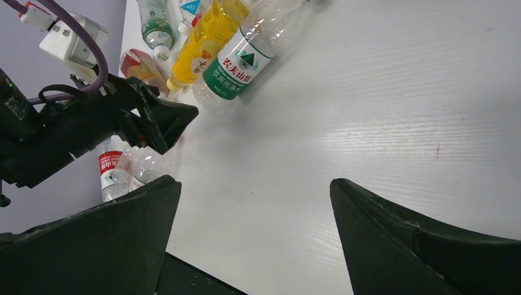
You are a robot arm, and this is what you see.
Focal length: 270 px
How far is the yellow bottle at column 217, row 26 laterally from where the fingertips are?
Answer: Left 5.7 cm.
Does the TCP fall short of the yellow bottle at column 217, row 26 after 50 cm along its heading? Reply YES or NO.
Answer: NO.
